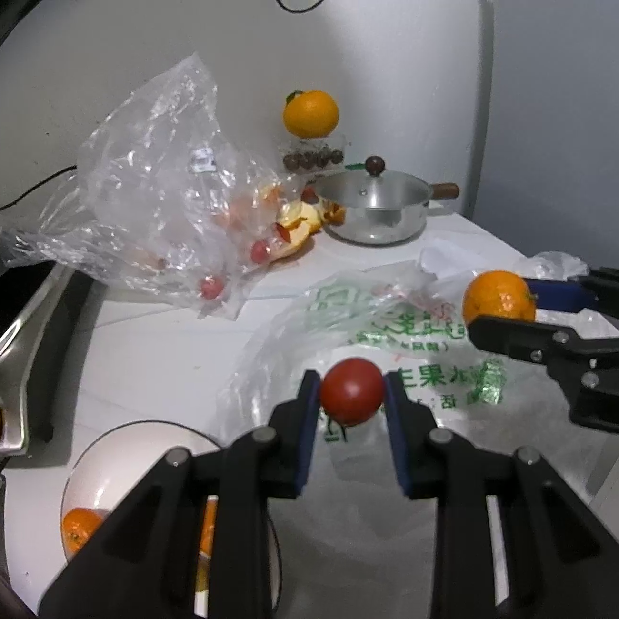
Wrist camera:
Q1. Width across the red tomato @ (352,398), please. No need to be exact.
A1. about 0.03 meters

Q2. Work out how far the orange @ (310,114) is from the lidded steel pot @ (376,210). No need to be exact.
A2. about 0.22 meters

